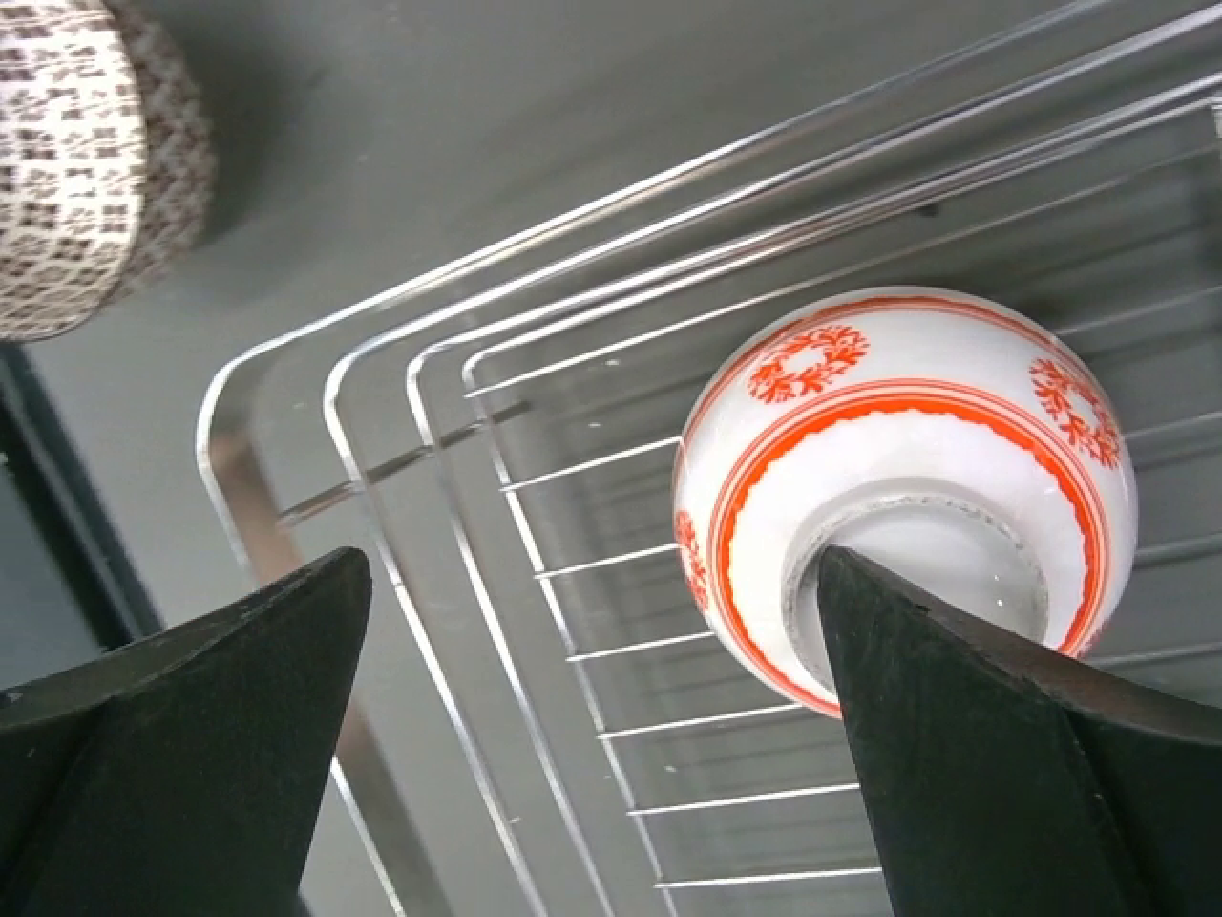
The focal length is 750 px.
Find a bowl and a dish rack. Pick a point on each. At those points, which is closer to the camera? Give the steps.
Bowl: pixel (913, 428), depth ~ 13.4 cm
Dish rack: pixel (541, 363), depth ~ 24.2 cm
Compare the depths: 13.4 < 24.2
Answer: bowl
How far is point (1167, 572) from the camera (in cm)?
21.1
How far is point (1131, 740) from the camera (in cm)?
6.0
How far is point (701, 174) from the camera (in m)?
0.214
